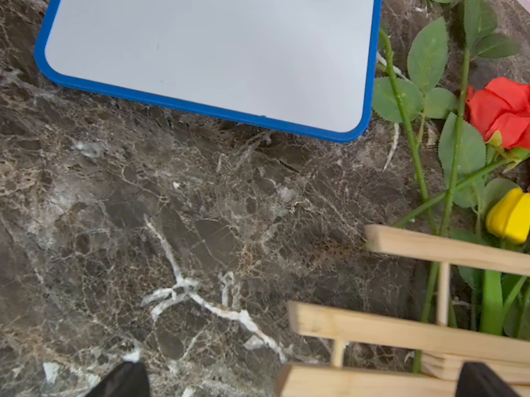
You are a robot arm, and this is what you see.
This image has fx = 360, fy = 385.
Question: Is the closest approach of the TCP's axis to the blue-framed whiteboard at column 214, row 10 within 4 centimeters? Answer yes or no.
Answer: No.

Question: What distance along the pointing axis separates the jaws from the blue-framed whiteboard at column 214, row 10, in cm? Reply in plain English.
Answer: In the gripper's forward direction, the gap from the tips to the blue-framed whiteboard at column 214, row 10 measures 19.9 centimeters.

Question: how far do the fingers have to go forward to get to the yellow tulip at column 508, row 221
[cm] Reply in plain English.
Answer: The approach-axis offset between the TCP and the yellow tulip at column 508, row 221 is 19.3 centimeters.

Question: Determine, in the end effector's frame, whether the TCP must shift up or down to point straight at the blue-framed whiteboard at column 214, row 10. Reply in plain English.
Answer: In the tool frame, pointing straight at the blue-framed whiteboard at column 214, row 10 requires the gripper to move up.

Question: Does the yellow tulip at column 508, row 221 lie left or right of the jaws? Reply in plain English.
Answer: From the hand's current position, the yellow tulip at column 508, row 221 is to the right.

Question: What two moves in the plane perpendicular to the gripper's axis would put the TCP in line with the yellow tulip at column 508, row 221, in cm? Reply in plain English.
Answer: Aligning the claw with the yellow tulip at column 508, row 221 in the gripper's frame takes 17.4 centimeters to the right and 8.1 centimeters down.

